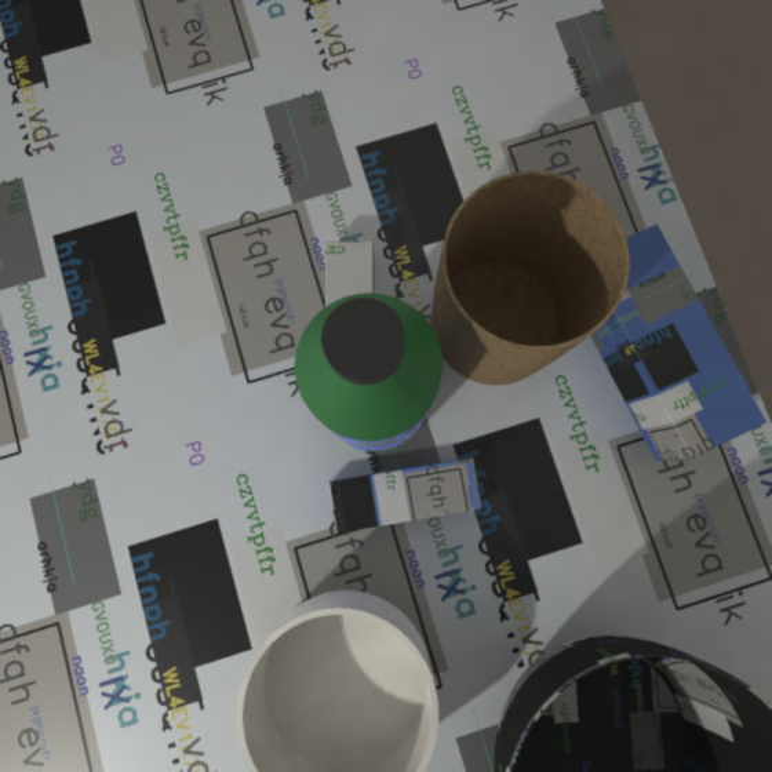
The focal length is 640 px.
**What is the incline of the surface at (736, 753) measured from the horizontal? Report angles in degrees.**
78

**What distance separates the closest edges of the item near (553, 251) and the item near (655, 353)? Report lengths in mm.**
9

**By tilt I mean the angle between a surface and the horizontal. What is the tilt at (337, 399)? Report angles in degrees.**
60

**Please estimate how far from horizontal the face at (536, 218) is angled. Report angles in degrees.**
89

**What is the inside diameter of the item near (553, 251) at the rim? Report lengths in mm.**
81

